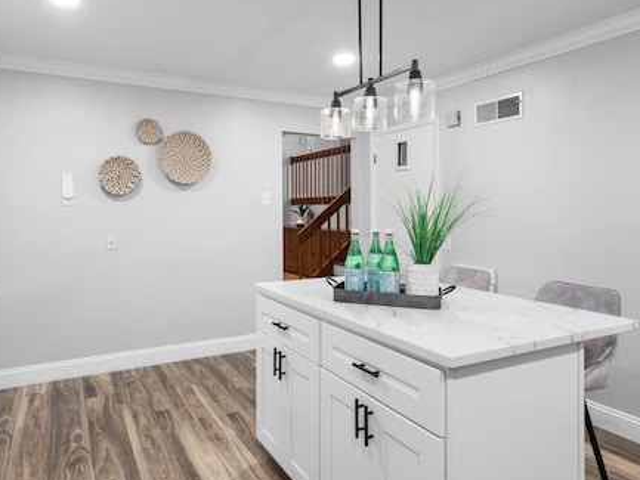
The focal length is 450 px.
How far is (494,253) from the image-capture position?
3534 millimetres

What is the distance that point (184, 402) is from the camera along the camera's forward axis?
3.00m

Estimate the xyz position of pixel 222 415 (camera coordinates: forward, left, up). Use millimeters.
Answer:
(2840, 620, -1092)

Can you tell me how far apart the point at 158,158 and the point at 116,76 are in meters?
0.71

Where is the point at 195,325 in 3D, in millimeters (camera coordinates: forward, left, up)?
(3848, 1082, -733)

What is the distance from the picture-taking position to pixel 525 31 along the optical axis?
2.89 meters

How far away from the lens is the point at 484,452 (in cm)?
137

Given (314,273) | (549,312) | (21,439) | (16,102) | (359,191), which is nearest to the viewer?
(549,312)

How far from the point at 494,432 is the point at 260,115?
3.36 meters

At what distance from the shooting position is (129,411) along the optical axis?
9.29ft

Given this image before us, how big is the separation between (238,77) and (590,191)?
8.62 ft

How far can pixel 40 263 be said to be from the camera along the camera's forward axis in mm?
3169

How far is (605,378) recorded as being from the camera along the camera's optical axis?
6.27 ft

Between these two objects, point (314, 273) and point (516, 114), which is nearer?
point (516, 114)

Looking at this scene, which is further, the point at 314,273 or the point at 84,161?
the point at 314,273

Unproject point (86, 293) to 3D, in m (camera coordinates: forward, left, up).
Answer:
(3.35, 1.81, -0.41)

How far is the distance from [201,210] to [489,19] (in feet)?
8.33

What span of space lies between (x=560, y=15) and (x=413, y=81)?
147 centimetres

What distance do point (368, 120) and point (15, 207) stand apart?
266 cm

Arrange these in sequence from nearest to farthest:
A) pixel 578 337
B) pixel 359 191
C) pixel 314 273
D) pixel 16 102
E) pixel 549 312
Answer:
pixel 578 337 < pixel 549 312 < pixel 16 102 < pixel 359 191 < pixel 314 273

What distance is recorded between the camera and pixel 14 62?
2.92 metres

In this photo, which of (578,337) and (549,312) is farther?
(549,312)

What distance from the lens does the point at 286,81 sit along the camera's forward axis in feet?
12.5
